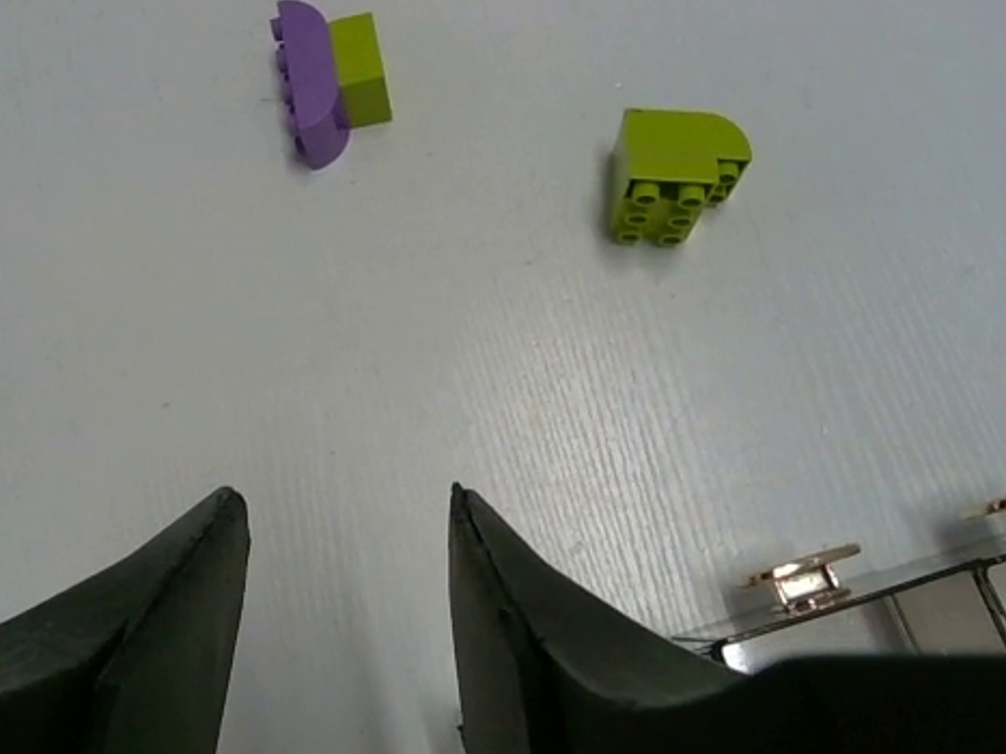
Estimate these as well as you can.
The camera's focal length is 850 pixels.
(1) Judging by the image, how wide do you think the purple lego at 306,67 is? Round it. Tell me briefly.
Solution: The purple lego at 306,67 is approximately 2 centimetres in width.
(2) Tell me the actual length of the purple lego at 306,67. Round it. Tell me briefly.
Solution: The object referred to as the purple lego at 306,67 is roughly 7 centimetres long.
